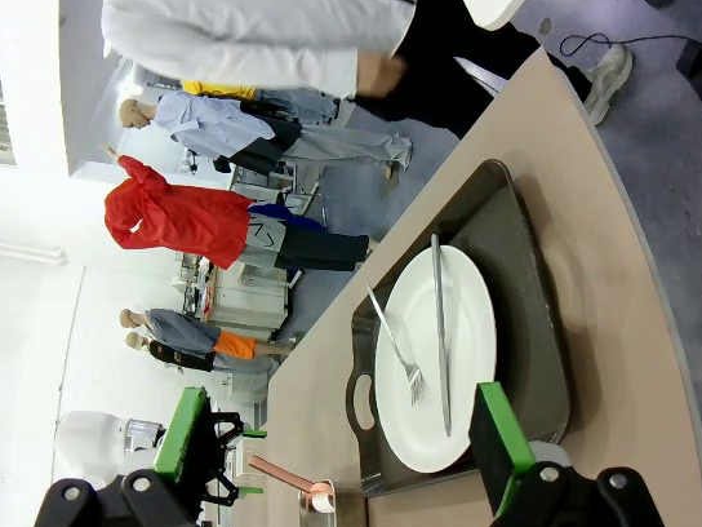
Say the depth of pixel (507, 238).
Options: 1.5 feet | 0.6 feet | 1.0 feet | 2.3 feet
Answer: 1.5 feet
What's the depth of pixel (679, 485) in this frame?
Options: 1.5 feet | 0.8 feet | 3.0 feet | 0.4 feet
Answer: 0.8 feet
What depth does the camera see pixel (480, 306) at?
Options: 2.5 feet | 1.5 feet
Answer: 1.5 feet
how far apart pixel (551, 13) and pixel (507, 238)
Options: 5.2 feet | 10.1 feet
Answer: 5.2 feet
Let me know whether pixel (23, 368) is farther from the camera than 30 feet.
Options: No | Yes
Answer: No
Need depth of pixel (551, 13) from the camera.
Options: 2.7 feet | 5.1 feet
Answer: 5.1 feet
